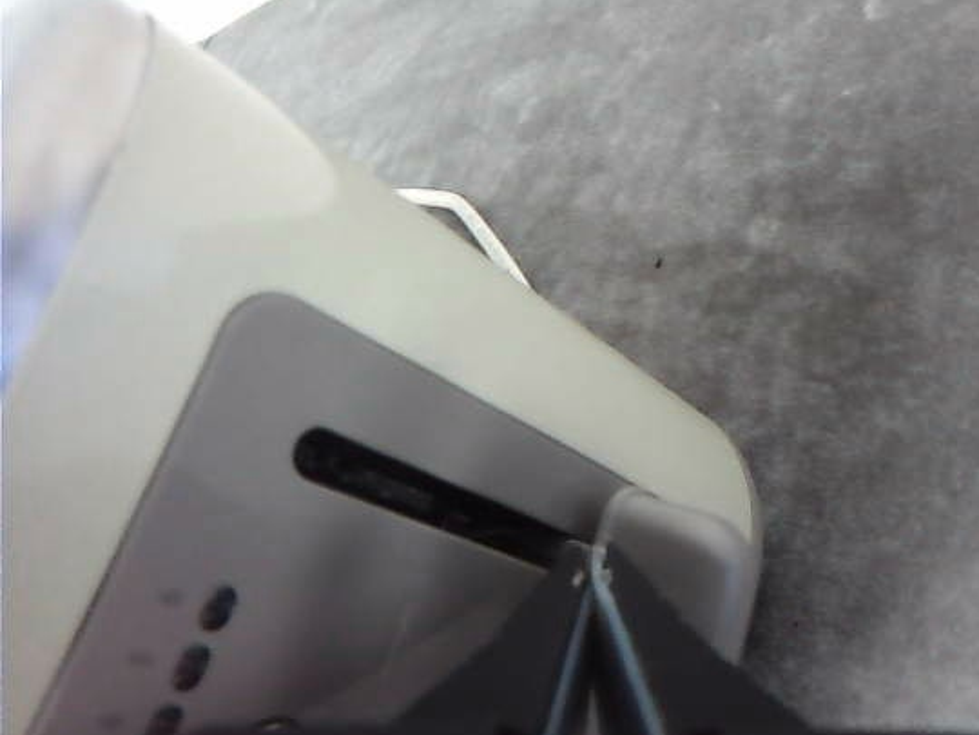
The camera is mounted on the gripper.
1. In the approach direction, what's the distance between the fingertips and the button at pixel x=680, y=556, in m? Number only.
0.036
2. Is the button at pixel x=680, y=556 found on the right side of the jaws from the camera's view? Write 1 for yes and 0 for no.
1
